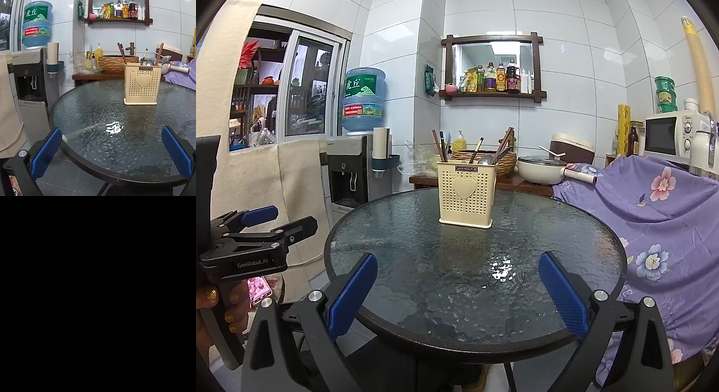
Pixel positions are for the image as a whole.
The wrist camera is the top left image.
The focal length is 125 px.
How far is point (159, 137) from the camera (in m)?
0.290
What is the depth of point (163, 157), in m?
0.227
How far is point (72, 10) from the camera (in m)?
0.889
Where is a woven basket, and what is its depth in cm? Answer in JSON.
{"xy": [116, 60], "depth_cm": 100.2}
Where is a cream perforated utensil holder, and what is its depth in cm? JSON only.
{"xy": [141, 85], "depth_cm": 45.4}
